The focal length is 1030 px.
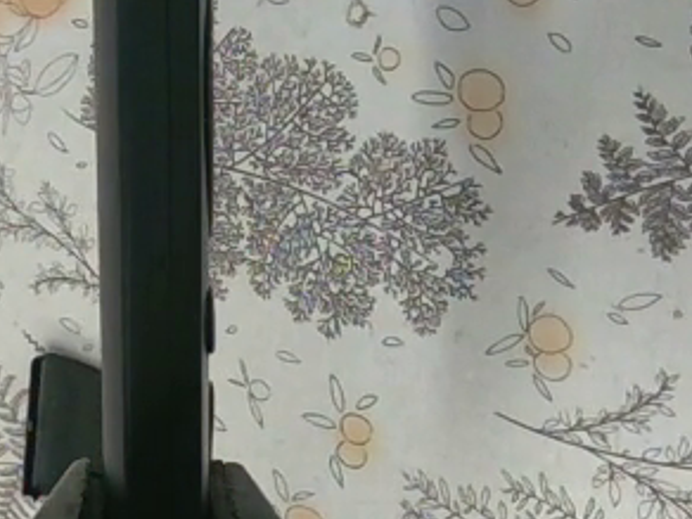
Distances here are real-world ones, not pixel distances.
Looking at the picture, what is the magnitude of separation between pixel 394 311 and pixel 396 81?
0.191ft

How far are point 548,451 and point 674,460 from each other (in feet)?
0.094

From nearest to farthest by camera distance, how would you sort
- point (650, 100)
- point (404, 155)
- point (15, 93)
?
point (650, 100) < point (404, 155) < point (15, 93)

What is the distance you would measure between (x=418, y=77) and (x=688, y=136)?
2.46 inches

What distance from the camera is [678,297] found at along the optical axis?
0.795 ft

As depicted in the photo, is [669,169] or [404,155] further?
[404,155]

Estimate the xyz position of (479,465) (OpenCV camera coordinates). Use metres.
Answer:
(0.033, 0.054, 0.271)

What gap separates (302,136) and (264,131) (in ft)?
0.038

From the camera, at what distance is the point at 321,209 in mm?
278

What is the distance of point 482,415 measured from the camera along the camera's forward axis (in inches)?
10.57

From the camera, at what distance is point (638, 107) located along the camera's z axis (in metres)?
0.239

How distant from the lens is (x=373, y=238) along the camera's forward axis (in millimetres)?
273

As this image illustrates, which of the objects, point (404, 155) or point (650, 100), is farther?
point (404, 155)

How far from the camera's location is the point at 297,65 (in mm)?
273

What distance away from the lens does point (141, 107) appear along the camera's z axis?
108mm

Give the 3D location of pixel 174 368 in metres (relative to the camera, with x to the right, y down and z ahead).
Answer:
(-0.019, 0.012, 0.110)

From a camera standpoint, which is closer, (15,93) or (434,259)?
(434,259)

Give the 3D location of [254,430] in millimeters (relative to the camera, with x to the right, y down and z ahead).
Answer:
(-28, 51, 301)

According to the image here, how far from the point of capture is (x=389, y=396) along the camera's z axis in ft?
0.915

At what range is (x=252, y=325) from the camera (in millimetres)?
295

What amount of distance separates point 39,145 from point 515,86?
15.1cm

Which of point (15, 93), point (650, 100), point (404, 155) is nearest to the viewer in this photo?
point (650, 100)

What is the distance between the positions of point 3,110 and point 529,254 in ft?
0.568
